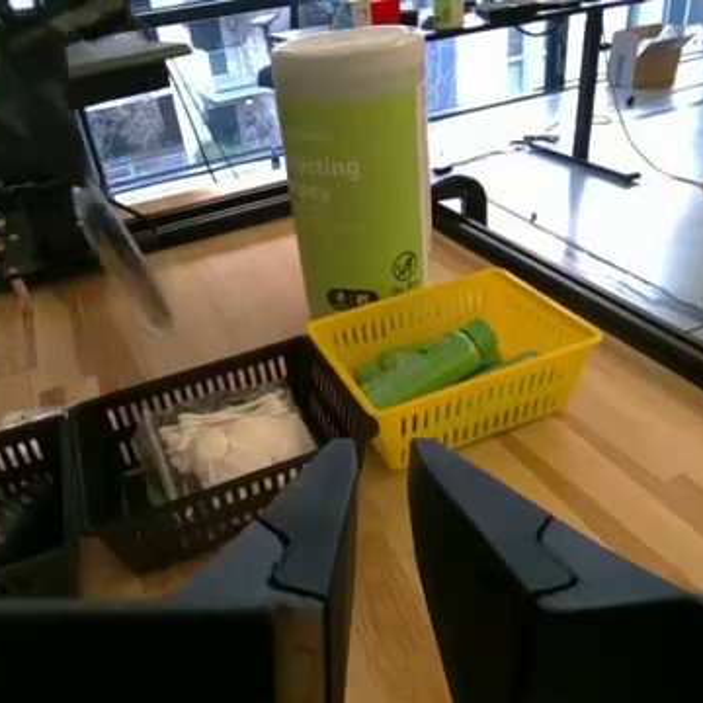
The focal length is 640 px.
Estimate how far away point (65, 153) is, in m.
0.35
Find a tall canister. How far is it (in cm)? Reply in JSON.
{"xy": [350, 98], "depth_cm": 40.4}
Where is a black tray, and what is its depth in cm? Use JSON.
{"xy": [155, 536], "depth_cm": 31.3}
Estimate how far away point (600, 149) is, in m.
3.50
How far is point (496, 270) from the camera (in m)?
0.45
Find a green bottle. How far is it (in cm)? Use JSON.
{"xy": [432, 370], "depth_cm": 38.5}
